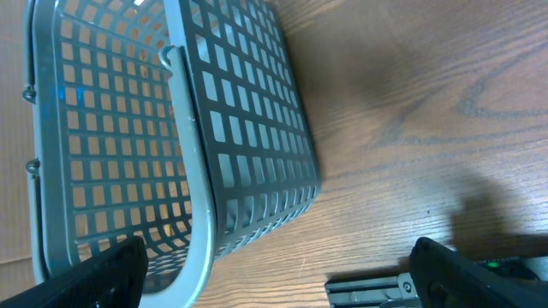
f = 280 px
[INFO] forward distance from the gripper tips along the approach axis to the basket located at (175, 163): 12 in
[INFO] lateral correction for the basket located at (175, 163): left
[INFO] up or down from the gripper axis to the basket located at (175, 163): down
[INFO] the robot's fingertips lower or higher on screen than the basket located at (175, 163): lower
